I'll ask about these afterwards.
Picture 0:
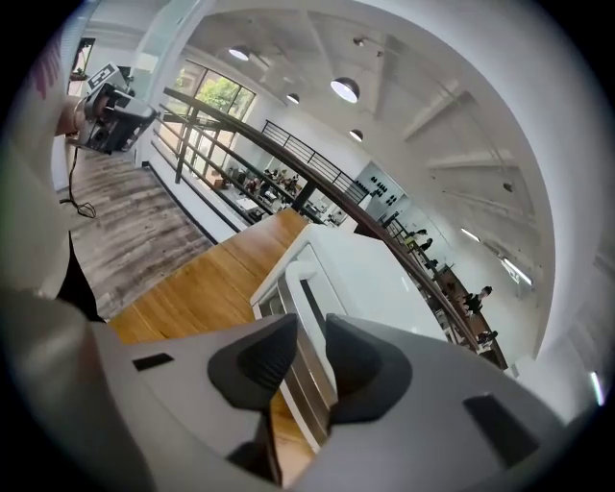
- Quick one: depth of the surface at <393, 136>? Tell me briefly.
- Looks like 3.94 metres.
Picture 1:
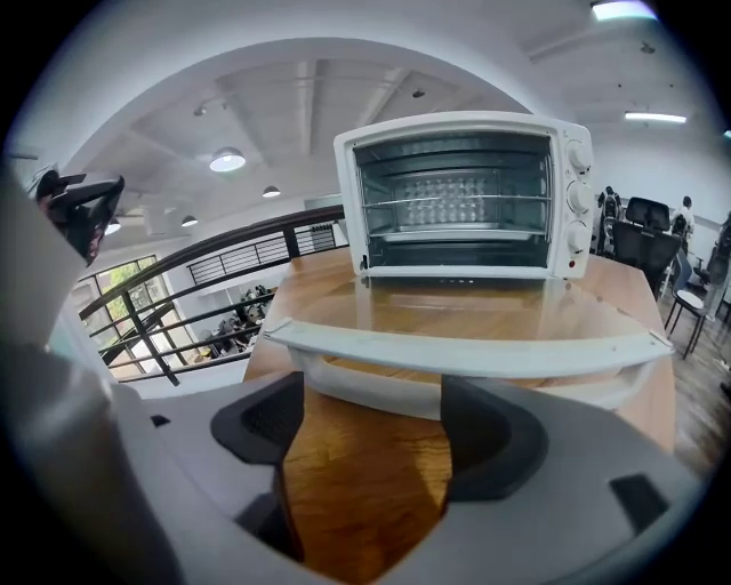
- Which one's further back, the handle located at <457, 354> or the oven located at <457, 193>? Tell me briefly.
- The oven, I'd say.
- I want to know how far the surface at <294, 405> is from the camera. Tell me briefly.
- About 0.07 metres from the camera.
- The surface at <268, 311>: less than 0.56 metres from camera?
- Yes.
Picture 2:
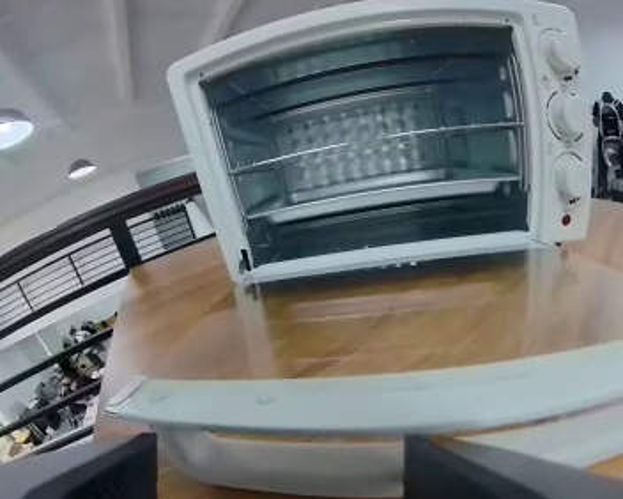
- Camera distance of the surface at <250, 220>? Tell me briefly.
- 0.29 metres, roughly.
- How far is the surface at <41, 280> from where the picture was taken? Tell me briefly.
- 4.05 metres.
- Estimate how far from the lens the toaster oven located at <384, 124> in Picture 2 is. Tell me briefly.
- Depth: 0.44 metres.
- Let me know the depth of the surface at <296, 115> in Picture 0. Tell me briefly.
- It's 4.77 metres away.
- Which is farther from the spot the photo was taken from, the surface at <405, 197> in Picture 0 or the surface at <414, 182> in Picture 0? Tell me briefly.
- I'd go with the surface at <405, 197> in Picture 0.
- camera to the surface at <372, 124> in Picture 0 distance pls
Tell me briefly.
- 3.98 metres.
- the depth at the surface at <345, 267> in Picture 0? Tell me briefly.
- Approximately 0.16 metres.
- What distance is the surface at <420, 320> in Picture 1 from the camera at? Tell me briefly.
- Estimated at 0.20 metres.
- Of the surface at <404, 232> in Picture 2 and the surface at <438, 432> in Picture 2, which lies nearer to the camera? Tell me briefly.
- The surface at <438, 432> in Picture 2, I think.
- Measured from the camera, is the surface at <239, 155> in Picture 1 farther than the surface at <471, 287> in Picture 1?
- Yes.
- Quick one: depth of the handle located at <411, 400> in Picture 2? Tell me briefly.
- Close to 0.07 metres.
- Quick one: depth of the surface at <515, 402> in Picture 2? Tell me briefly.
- 0.06 metres, roughly.
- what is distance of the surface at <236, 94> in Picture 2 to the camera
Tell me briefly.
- Looks like 0.28 metres.
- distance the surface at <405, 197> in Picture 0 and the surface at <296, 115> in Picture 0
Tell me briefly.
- It comes to 5.58 metres.
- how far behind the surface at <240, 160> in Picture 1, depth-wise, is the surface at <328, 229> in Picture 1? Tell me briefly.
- That's about 4.16 metres.
